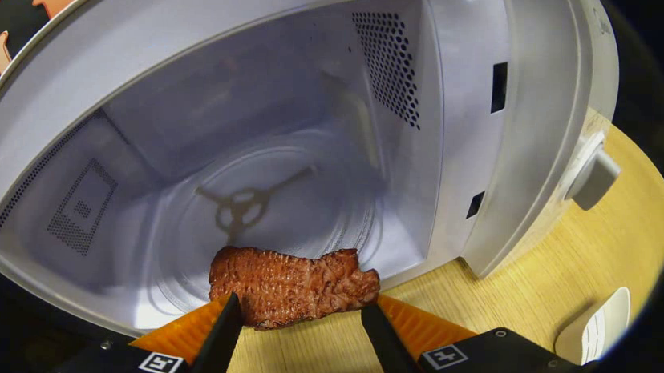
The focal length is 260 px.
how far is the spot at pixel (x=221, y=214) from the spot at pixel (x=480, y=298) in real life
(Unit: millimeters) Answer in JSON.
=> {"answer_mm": 260}
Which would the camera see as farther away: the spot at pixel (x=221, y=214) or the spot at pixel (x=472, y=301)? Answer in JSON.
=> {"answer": "spot at pixel (x=221, y=214)"}
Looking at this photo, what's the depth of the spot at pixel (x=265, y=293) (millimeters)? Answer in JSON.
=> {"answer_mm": 151}
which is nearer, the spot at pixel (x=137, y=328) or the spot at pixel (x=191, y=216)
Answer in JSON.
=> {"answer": "spot at pixel (x=137, y=328)"}
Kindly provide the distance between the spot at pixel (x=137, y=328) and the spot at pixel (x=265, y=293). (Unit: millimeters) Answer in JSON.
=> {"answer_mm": 149}
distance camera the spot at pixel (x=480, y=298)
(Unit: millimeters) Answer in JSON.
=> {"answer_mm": 166}
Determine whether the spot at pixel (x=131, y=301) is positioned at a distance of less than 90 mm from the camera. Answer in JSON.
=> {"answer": false}
